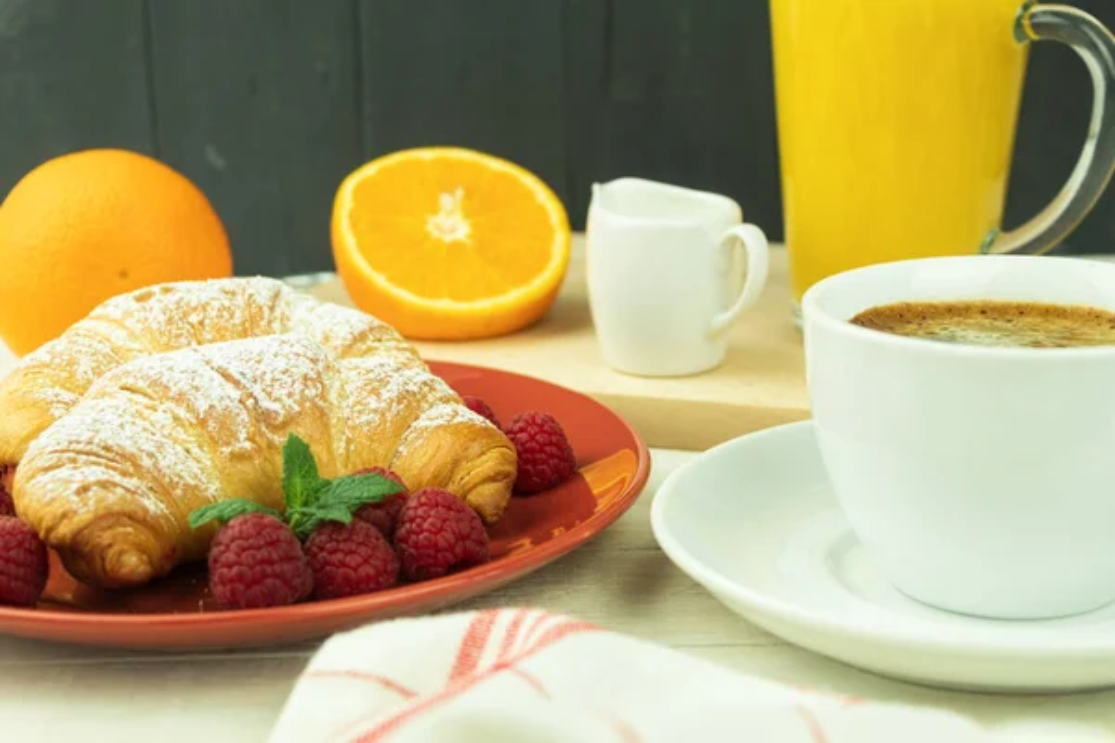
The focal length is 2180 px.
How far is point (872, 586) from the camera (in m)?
0.48
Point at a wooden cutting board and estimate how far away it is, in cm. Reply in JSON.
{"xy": [655, 400], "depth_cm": 63.0}
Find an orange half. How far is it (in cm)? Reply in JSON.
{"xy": [450, 242], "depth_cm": 73.1}
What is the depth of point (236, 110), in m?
0.96
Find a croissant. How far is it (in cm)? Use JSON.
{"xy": [238, 446], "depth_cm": 50.5}
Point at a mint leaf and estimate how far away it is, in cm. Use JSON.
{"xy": [341, 500], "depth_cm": 48.5}
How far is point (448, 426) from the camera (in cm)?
53.0
